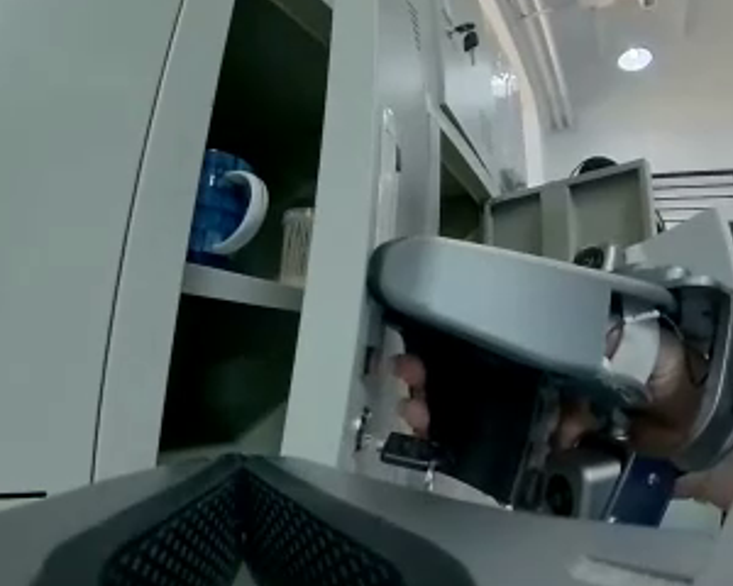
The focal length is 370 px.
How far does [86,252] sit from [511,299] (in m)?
0.149

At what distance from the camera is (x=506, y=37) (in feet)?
13.752

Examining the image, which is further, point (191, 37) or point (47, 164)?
point (191, 37)

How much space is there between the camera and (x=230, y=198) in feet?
0.807

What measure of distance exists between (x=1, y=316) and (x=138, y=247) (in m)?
0.061

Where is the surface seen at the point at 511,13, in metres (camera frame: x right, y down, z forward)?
(1.998, -3.334, 4.009)

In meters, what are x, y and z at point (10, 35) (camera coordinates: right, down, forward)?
(-0.121, -0.098, 0.075)

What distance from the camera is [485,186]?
1.920ft

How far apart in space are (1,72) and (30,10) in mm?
31

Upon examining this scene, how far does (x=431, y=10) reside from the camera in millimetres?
435

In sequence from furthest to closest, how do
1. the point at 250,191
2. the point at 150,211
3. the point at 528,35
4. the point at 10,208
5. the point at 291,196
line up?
1. the point at 528,35
2. the point at 291,196
3. the point at 250,191
4. the point at 150,211
5. the point at 10,208

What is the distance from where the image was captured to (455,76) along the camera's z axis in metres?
0.470

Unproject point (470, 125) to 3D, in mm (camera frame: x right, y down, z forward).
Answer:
(155, -232, 514)

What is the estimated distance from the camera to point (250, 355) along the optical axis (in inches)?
19.09

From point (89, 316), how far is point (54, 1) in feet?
0.436

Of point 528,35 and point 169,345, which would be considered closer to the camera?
point 169,345

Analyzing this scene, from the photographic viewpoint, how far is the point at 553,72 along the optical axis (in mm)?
4981

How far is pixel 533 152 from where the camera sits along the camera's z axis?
548.4cm

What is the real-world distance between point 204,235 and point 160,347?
0.125m

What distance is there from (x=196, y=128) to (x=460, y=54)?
0.501m

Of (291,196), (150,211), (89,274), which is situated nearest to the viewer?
(89,274)

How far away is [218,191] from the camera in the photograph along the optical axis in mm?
242
